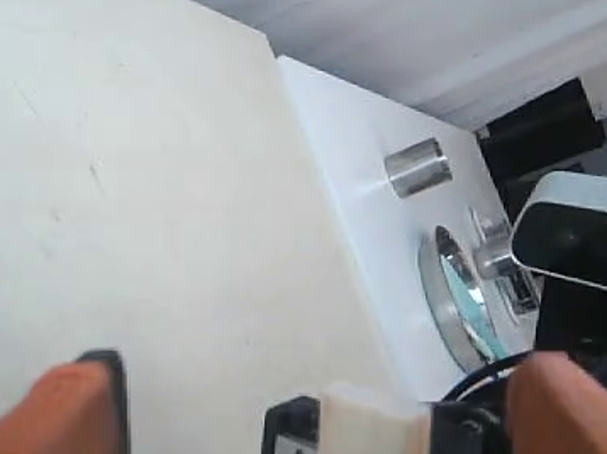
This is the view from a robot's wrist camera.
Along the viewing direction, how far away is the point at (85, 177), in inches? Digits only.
20.6
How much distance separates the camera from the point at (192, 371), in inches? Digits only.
21.6
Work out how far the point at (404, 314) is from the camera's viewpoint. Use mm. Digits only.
1035
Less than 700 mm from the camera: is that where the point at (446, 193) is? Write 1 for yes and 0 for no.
0
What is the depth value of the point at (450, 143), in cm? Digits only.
189.8
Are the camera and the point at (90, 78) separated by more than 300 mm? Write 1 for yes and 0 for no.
1
